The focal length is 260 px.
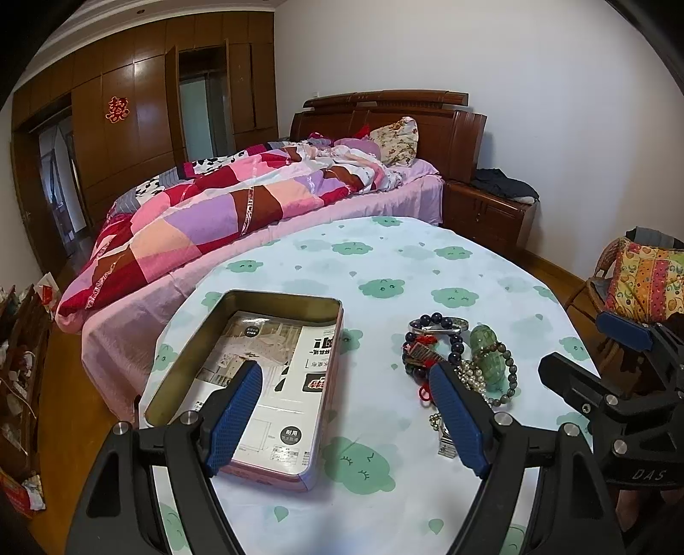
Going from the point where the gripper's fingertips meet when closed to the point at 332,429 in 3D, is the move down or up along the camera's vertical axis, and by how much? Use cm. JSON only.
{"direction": "down", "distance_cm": 8.6}

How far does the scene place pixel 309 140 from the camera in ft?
6.581

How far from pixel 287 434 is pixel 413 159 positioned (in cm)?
165.3

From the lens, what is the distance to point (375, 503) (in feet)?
0.505

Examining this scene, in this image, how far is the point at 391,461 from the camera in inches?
7.34

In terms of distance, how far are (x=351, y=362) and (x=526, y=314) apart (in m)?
0.256

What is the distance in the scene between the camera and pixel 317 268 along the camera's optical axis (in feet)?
1.379

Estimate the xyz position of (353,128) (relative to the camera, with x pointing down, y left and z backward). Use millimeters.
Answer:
(-1362, -70, -1854)

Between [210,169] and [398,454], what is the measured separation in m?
2.074

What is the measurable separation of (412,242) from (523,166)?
145.9cm

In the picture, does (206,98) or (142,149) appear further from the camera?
(206,98)

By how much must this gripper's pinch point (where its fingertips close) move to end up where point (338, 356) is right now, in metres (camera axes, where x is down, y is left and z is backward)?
(0.030, 0.006, -0.139)

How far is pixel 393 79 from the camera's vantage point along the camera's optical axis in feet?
5.131

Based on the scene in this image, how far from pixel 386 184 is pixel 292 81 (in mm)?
2457

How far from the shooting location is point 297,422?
215 millimetres

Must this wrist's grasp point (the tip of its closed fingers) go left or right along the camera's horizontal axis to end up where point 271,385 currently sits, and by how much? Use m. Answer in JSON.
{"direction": "left", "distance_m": 0.074}

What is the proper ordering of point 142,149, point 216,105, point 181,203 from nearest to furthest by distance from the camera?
point 181,203
point 142,149
point 216,105

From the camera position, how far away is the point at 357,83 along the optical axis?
182.2cm

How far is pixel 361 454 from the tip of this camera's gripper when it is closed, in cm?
11.9

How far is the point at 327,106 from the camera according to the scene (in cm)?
206.8

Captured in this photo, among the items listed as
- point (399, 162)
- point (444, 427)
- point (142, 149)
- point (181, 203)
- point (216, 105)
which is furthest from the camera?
point (216, 105)

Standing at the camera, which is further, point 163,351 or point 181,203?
point 181,203

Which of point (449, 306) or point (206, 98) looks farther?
point (206, 98)

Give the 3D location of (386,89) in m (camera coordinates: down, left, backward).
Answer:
(-1.696, -0.341, -1.663)

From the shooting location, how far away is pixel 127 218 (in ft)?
3.166

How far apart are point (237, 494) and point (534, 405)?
29.1 centimetres

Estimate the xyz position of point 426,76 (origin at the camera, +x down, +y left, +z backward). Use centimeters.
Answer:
(-160.5, -60.3, -136.3)
